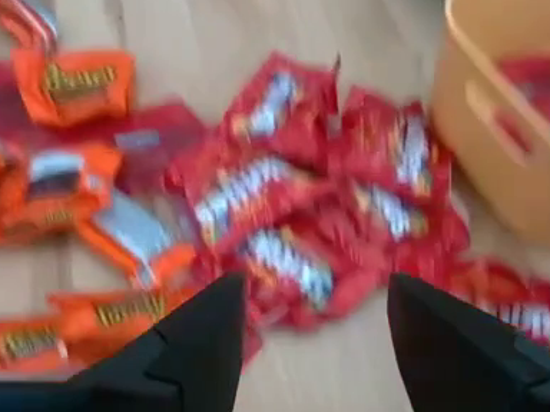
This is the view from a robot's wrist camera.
Which way must the camera pan, left or right, for the candy located at (75, 83) to leave the frame without ever passing the middle?
Answer:
Right
If this photo were flipped left to right, which half would the part of the orange bin located at (536, 3) appear in, right or left?
Answer:
Left
